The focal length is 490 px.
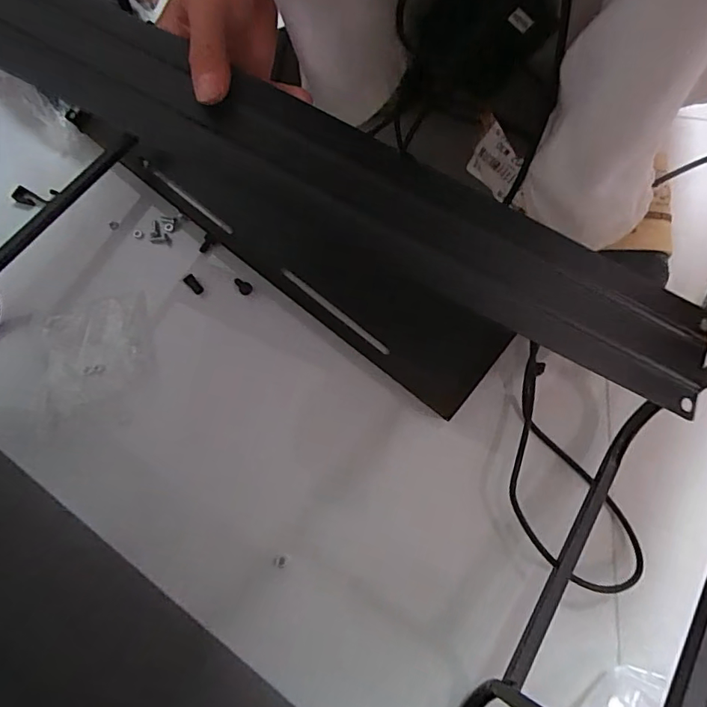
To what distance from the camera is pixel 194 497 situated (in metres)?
0.442

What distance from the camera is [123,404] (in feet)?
1.432

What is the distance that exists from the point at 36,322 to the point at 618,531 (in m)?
0.521

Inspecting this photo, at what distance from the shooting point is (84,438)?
0.432m

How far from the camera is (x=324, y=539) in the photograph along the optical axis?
405mm

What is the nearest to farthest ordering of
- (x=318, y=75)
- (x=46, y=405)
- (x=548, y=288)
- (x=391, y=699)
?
(x=548, y=288) < (x=318, y=75) < (x=391, y=699) < (x=46, y=405)

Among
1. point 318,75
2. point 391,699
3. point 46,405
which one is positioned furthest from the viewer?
point 46,405

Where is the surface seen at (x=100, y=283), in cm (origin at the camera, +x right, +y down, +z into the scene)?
(-24.8, -7.1, 49.1)

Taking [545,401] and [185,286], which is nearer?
[545,401]

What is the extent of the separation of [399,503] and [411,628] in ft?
0.294

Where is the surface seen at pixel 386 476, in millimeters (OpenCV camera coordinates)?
(28, 101, 417)

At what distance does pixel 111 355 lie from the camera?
431mm

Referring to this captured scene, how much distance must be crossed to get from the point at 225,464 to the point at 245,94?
0.300 m

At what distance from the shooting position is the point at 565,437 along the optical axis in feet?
1.352

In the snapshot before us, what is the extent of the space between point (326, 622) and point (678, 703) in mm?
251

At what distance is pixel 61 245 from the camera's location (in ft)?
1.530

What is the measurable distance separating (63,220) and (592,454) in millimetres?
506

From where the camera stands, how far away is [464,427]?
0.417m

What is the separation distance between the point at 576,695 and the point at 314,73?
48.3 cm

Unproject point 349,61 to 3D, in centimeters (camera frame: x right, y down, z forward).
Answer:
(-0.2, -21.4, 34.8)

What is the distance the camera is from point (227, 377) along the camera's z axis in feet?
1.483

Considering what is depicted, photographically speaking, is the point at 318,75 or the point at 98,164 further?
the point at 98,164
